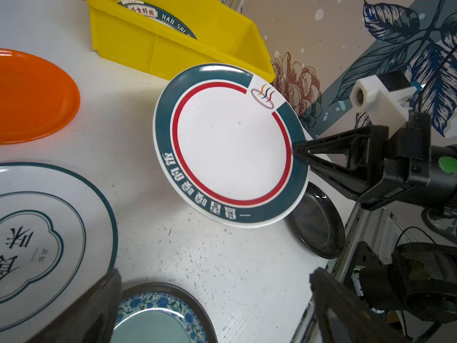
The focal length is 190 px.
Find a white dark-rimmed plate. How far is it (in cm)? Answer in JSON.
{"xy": [227, 127], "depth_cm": 22.5}
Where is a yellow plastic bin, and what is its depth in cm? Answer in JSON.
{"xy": [206, 33], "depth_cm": 53.9}
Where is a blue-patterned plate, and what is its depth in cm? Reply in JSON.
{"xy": [160, 312], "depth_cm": 21.2}
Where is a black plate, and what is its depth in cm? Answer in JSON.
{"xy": [314, 218], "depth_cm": 40.0}
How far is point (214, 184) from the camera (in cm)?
19.0
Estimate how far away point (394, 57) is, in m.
0.441
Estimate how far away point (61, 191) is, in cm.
22.2
